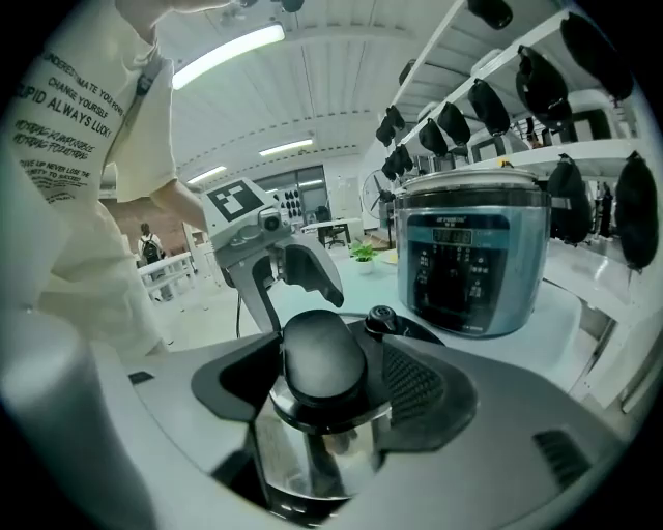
(1) What's the range from the camera to the cooker at pixel [471, 259]?
A. 24 cm B. 12 cm
Solution: B. 12 cm
(2) Point [345, 198] is how far from the camera?
A. 256 cm B. 151 cm C. 434 cm
Solution: C. 434 cm
(3) What's the depth to point [439, 233]?
A. 14 cm B. 7 cm C. 30 cm D. 3 cm
Solution: A. 14 cm
